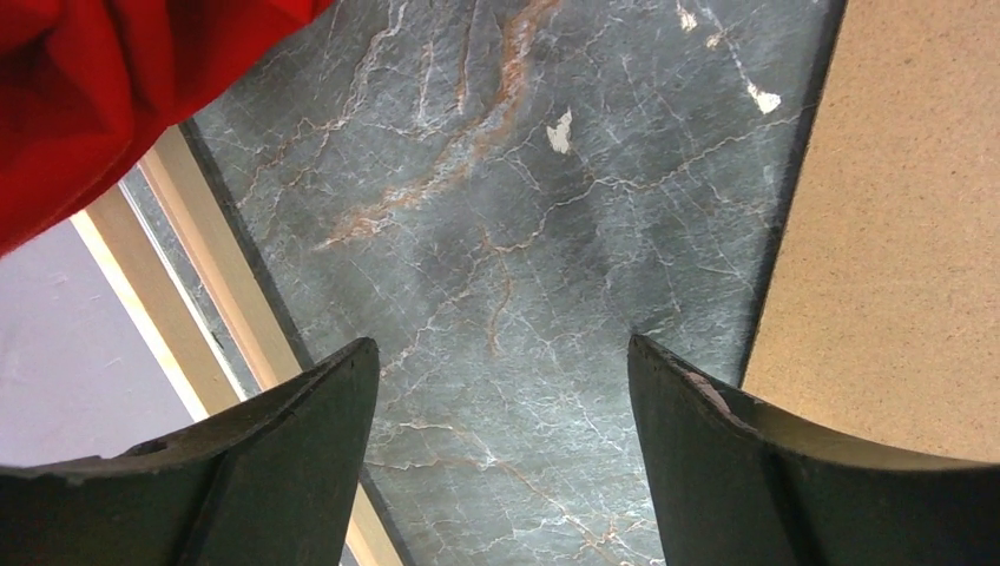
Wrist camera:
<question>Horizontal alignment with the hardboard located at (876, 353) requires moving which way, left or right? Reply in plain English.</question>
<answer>To line up with the hardboard located at (876, 353), the gripper must shift right.</answer>
